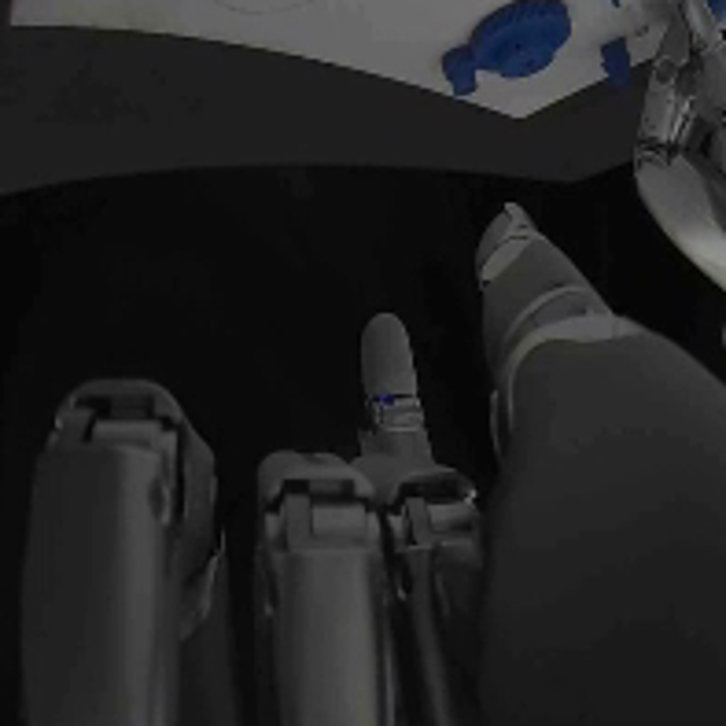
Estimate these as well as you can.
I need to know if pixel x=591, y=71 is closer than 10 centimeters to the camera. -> no
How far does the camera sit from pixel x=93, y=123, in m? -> 0.242 meters
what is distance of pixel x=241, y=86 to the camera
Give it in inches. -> 10.4 inches
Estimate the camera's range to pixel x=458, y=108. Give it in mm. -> 384 millimeters
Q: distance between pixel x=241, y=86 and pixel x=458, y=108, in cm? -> 19.3 centimeters
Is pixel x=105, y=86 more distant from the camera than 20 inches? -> no
